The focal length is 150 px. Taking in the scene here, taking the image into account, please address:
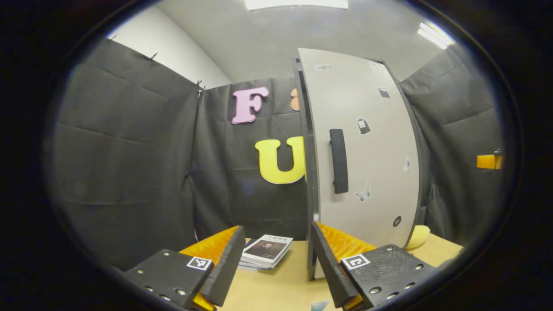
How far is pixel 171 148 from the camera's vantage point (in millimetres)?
876

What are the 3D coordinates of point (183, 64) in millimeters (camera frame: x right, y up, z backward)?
(-1141, 1261, -1259)

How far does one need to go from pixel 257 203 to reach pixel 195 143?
700mm

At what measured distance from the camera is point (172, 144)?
2.919 feet

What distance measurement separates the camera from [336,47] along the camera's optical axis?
5.362 feet

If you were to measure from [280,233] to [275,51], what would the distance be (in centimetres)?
267.7

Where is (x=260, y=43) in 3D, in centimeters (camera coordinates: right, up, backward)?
(-24.6, 192.6, -167.8)

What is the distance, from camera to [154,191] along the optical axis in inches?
26.48

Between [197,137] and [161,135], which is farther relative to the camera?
[197,137]

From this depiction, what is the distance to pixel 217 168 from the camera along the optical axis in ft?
3.360

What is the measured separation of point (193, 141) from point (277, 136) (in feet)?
2.190

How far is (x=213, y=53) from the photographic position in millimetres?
1764

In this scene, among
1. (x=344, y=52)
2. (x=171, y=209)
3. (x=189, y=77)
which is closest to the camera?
(x=171, y=209)

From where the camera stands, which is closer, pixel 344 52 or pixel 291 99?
pixel 291 99

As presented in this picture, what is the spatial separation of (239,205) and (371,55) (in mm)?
2974

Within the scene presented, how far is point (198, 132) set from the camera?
42.73 inches

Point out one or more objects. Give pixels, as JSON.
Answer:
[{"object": "small pale blue scrap", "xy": [318, 306]}, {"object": "wooden table", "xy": [279, 289]}]

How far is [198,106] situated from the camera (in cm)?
116.2
